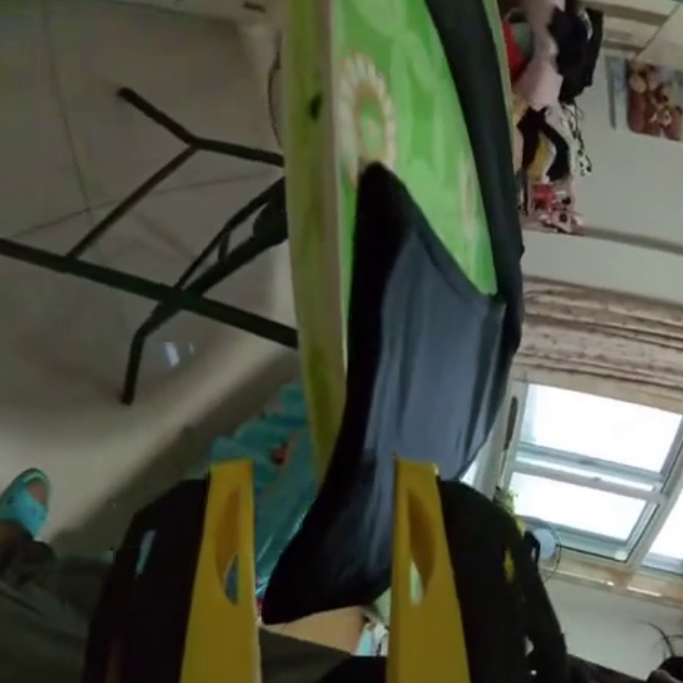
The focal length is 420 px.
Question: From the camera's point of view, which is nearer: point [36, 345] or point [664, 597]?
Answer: point [36, 345]

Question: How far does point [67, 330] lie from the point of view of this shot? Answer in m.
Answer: around 0.97 m

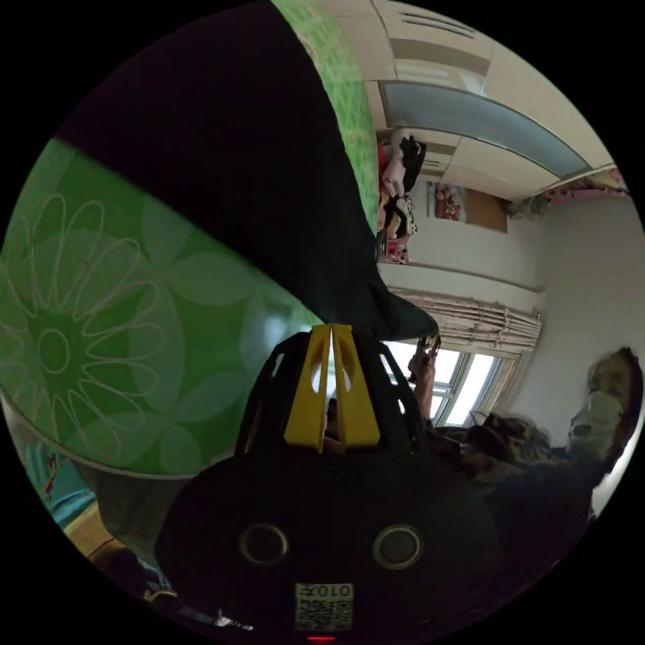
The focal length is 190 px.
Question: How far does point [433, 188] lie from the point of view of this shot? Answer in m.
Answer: around 2.05 m

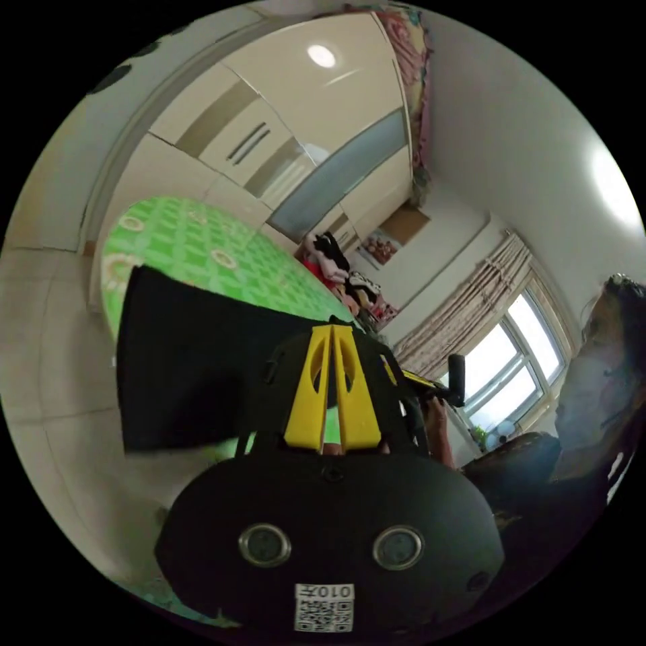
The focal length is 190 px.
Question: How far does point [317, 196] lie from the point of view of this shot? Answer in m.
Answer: around 1.58 m

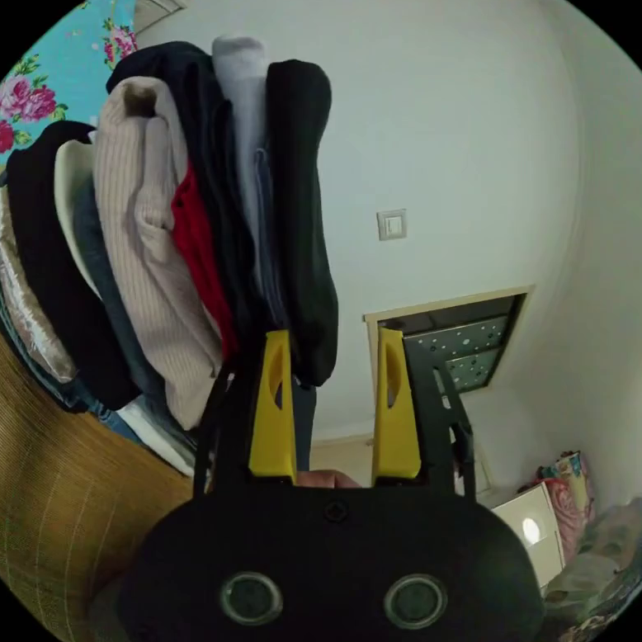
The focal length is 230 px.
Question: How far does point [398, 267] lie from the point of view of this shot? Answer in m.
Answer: around 1.82 m

